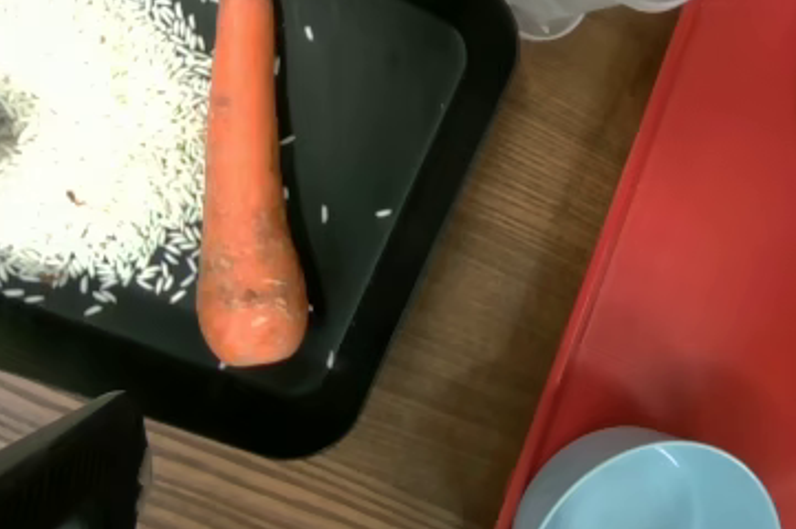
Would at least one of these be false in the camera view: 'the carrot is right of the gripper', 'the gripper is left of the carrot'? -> Yes.
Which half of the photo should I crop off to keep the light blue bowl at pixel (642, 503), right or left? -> Left.
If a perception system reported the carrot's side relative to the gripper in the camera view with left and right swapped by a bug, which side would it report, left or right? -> Right.
